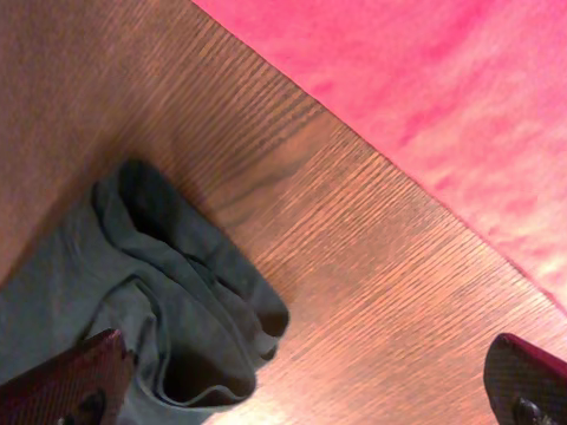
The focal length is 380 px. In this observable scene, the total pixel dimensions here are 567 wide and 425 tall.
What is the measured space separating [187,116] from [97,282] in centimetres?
10.7

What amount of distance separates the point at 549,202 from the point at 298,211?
4.48 inches

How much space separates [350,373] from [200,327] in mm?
86

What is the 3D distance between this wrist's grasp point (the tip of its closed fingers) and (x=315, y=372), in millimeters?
131

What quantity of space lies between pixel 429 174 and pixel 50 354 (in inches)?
9.61

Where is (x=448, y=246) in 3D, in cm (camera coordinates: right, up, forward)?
(7.9, -1.6, 17.9)

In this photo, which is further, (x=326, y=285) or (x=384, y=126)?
(x=326, y=285)

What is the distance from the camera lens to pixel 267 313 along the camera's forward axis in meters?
0.21

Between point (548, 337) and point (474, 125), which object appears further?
point (548, 337)

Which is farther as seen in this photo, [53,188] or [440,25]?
[53,188]

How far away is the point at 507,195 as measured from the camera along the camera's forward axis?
0.17 m

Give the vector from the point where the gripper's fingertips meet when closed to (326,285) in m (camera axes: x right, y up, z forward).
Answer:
(0.017, -0.003, 0.101)

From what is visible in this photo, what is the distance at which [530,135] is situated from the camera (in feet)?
0.51

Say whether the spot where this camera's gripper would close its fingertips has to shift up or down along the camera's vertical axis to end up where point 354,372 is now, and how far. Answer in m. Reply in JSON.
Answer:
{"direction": "down", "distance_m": 0.054}

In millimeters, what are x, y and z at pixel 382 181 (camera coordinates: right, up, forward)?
(46, 15, 176)

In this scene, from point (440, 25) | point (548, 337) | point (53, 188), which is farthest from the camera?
point (53, 188)

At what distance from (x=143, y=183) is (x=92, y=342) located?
0.399 ft

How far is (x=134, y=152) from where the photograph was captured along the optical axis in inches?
7.64

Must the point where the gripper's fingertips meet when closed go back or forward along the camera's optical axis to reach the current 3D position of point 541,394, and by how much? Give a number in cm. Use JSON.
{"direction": "back", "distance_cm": 2.4}

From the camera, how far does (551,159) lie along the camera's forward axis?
157 millimetres

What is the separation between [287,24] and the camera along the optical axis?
161mm

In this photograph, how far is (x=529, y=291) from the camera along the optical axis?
0.18m

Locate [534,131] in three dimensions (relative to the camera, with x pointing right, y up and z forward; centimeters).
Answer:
(10.7, 3.4, 15.5)

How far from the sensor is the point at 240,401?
0.21 meters

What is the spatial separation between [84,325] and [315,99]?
7.19 inches

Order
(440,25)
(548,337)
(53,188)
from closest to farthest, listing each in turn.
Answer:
(440,25)
(548,337)
(53,188)

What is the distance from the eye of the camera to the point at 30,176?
0.21 meters
